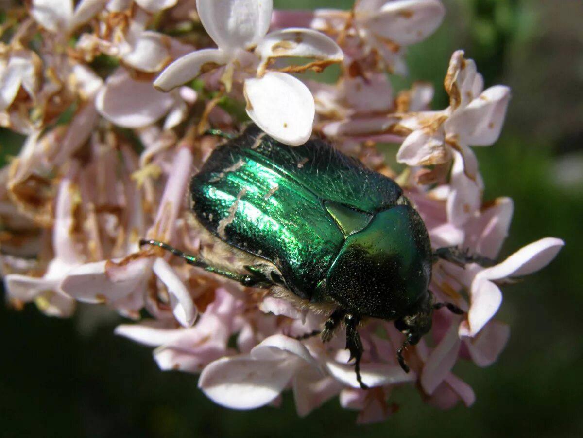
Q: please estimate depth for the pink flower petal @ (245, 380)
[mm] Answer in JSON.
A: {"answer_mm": 65}
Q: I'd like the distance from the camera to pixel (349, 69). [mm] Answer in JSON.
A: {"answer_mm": 71}
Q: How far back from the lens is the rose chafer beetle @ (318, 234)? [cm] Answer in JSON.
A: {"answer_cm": 6.1}
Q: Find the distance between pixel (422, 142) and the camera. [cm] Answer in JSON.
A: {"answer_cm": 6.3}
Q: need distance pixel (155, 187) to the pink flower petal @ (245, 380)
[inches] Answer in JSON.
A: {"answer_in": 0.6}
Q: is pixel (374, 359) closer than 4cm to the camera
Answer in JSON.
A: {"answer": false}
